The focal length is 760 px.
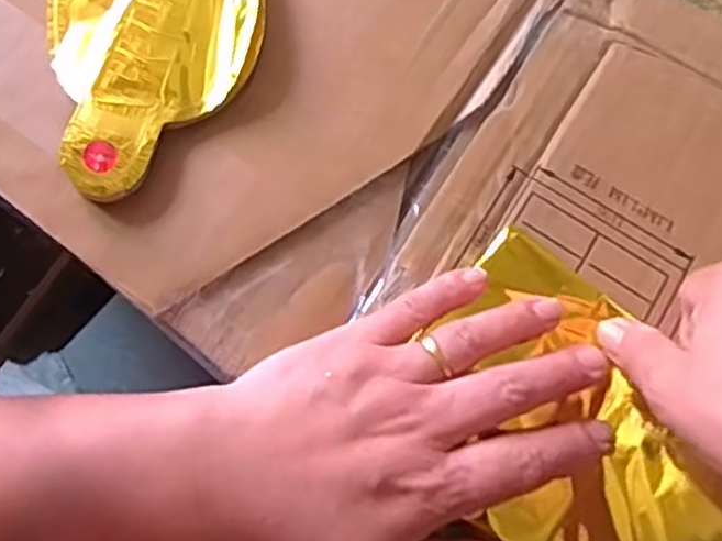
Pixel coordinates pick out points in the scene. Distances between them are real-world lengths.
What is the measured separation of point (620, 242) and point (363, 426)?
14.6 cm

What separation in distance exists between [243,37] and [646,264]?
0.206 metres

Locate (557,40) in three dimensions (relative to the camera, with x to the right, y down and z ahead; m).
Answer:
(0.097, -0.116, 0.381)

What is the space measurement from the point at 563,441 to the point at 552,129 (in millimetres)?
140

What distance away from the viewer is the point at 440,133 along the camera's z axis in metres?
0.364

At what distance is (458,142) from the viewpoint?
0.365m

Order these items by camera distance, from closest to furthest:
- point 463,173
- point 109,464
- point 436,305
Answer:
point 109,464 < point 436,305 < point 463,173

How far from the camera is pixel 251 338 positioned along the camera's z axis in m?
0.338

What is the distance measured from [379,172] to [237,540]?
0.163m

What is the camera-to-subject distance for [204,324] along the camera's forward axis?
334mm

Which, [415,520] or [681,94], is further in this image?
[681,94]

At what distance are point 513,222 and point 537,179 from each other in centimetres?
2.4

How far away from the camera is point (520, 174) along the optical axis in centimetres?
36.4

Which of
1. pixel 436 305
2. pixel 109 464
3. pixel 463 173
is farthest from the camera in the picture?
pixel 463 173

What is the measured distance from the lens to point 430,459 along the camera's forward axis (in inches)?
11.86

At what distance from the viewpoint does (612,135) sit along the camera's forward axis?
37.2cm

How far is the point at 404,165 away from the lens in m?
0.360

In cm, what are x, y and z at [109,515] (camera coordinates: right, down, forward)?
(-9.3, 8.6, 28.7)

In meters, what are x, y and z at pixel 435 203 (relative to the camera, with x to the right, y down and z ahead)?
(0.032, -0.032, 0.356)

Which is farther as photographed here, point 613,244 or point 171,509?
point 613,244

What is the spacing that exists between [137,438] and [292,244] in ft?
0.348

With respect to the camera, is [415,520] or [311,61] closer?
[415,520]

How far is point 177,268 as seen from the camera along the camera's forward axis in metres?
0.336
